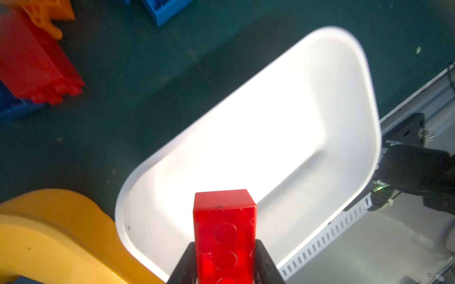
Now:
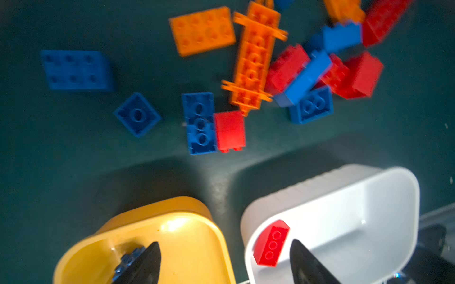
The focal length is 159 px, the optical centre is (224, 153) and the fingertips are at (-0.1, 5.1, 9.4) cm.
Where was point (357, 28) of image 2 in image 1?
out of view
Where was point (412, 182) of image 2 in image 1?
[351, 50]
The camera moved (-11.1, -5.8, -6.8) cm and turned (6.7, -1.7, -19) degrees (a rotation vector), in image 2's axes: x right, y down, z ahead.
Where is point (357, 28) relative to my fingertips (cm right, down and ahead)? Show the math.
Same point in image 1: out of view, so can't triangulate
Depth ≈ 18.4 cm
Right of the camera ≈ 15.4 cm
Down from the camera ≈ -13.6 cm
From the fingertips = (right, down, depth) − fingertips = (15.4, -13.6, 18.4) − (-0.1, 5.1, 9.4) = (15.5, -18.7, 9.0) cm
If I closed now, would that point be between the fingertips? no
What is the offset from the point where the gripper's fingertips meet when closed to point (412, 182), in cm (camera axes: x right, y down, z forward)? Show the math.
Same point in image 1: (351, 50)
Lens distortion: small, but non-square pixels can throw off triangulation
Depth ≈ 19.7 cm
Right of the camera ≈ 23.3 cm
Down from the camera ≈ 3.2 cm
From the fingertips = (right, down, depth) − fingertips = (23.3, 3.2, 19.7) − (-0.1, 5.1, 9.4) = (23.4, -1.9, 10.3) cm
If I closed now, would that point be between the fingertips? no
